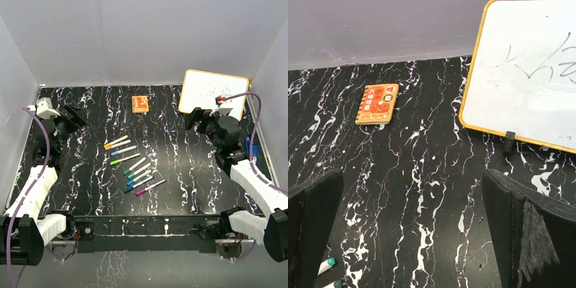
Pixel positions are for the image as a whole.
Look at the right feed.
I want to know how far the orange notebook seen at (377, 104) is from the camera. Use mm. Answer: About 502 millimetres from the camera.
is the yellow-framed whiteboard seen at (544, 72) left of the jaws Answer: No.
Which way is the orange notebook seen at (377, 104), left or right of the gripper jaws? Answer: Looks like left.
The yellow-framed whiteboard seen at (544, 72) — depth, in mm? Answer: About 340 millimetres from the camera.
